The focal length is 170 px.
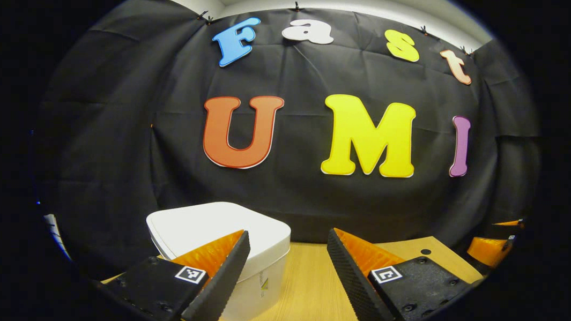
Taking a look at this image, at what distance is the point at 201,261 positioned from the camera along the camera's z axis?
8.1cm

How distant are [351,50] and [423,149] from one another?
51.6 cm

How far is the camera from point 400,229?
1.670 feet

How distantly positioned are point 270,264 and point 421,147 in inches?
23.89

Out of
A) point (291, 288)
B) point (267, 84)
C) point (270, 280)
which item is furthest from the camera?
point (267, 84)

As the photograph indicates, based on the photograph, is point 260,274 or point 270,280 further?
point 270,280

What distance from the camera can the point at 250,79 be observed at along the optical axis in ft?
1.865

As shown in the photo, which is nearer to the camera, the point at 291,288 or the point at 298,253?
the point at 291,288

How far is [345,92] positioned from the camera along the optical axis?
1.681ft

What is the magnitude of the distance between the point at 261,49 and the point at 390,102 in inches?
21.95

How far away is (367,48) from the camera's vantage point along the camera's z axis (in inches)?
19.90

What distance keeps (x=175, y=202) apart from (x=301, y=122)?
609 mm

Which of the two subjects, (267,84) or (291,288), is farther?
(267,84)

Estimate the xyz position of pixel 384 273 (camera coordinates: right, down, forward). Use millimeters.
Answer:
(49, 65, 58)

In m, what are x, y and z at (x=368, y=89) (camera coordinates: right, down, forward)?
(0.286, -0.282, 0.502)

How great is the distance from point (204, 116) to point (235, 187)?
0.316 meters

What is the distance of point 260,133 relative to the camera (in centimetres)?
55.0

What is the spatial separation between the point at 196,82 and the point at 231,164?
0.421 m

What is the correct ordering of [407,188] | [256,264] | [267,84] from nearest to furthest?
[256,264] → [407,188] → [267,84]

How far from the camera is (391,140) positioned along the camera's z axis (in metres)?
0.483

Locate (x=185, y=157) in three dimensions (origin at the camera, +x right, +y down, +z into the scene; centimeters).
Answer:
(-37.4, -1.4, 56.4)

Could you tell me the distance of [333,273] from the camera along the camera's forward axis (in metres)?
0.404

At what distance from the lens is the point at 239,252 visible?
4.34 inches
